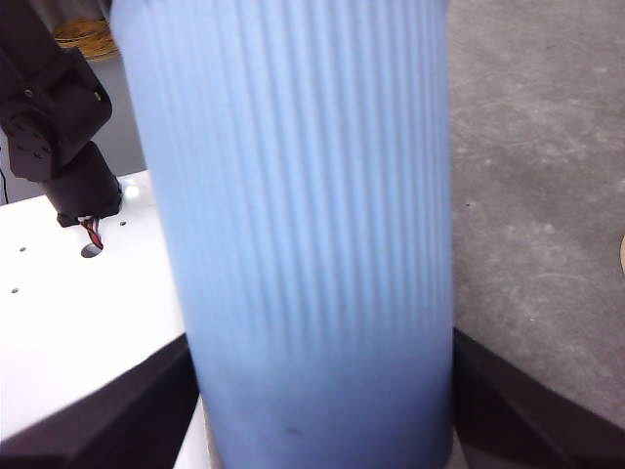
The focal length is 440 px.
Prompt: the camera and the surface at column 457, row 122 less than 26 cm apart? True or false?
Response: False.

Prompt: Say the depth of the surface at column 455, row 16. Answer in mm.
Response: ~663 mm.

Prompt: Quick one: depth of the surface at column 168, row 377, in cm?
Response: ~9.7 cm.

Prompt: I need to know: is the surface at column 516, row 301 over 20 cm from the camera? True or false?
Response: True.

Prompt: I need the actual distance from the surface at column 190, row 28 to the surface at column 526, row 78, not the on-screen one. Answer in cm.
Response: ~55.4 cm.

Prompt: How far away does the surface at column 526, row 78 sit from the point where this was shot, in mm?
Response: ~529 mm.

